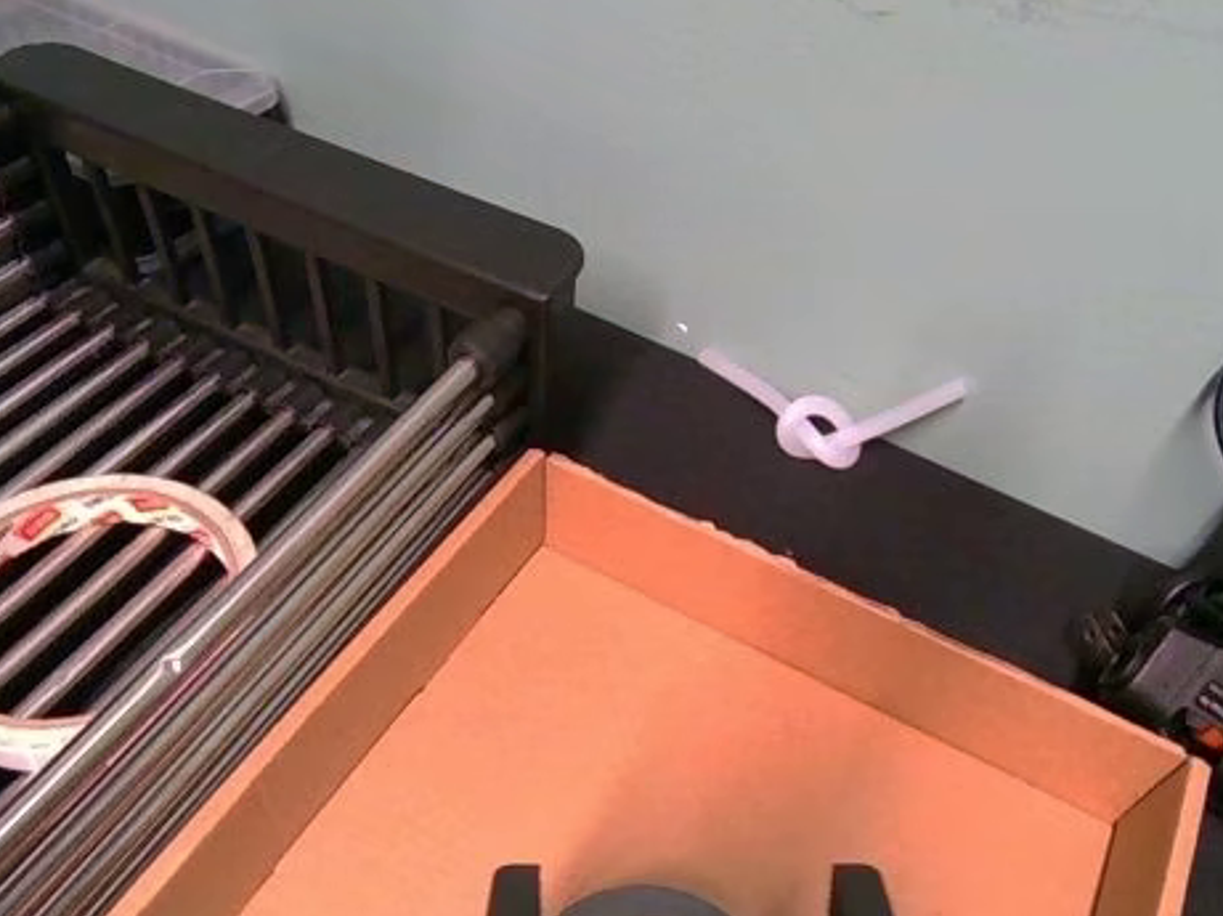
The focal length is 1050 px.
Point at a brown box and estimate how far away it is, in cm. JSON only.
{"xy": [606, 694], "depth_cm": 30.2}
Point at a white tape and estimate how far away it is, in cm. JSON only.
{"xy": [17, 524], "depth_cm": 30.1}
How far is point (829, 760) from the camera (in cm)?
29.4
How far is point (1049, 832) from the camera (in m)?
0.285
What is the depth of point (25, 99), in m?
0.325
